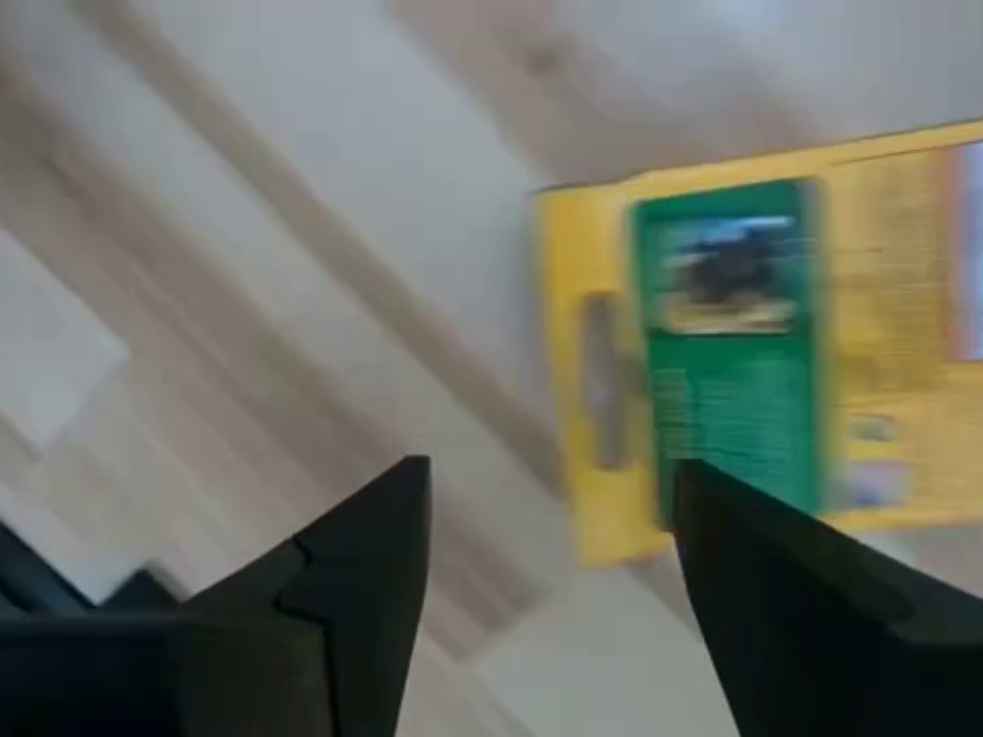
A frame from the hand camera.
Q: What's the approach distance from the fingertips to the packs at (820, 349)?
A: 0.013 m or so.
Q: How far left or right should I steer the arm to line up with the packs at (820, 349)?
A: 0.047 m right to line up with the packs at (820, 349).
